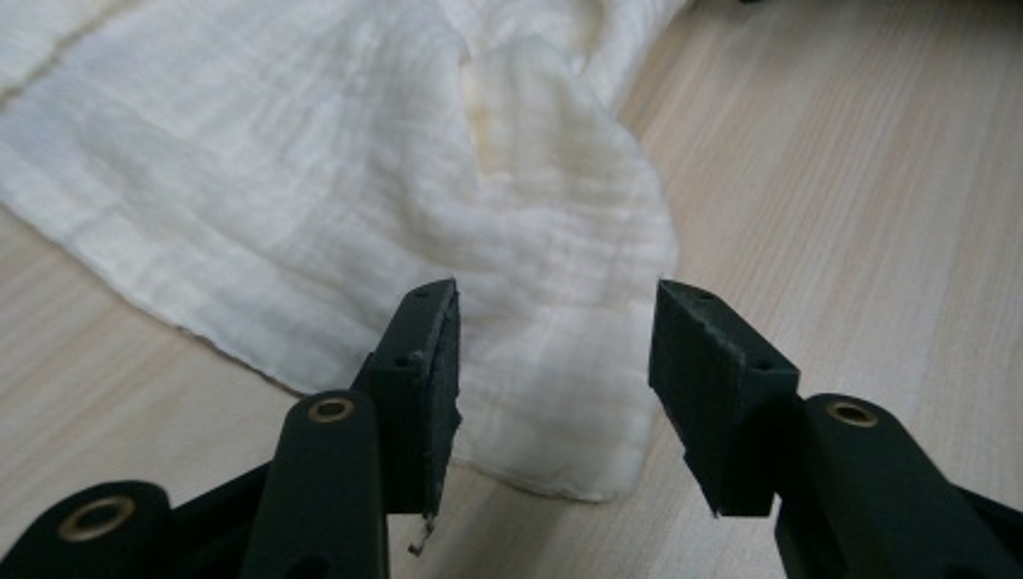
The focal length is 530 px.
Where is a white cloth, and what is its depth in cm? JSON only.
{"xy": [293, 158], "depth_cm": 16.0}
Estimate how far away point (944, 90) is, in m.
0.194
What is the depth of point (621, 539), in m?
0.115
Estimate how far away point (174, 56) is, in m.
0.178
